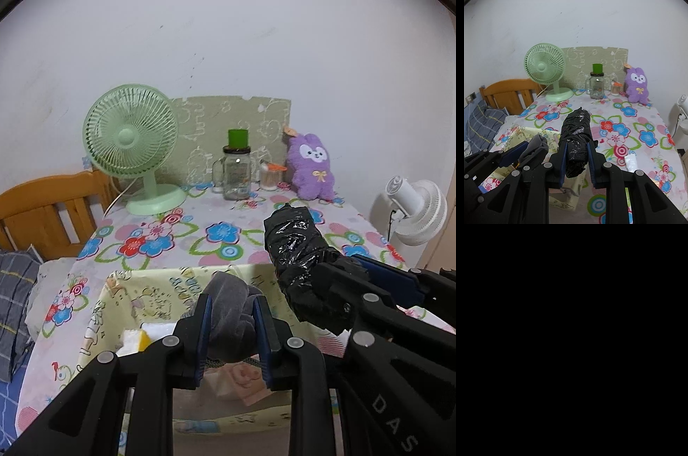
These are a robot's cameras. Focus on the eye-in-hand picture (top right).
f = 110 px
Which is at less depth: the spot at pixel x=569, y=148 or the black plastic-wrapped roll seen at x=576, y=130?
the spot at pixel x=569, y=148
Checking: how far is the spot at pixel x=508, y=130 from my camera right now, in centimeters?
about 40.2 cm
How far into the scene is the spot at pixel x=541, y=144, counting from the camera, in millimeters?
about 139 mm
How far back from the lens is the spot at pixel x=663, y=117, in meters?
about 0.643 m
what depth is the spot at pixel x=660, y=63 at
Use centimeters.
about 46.2 cm
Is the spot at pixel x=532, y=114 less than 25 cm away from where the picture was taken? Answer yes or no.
no
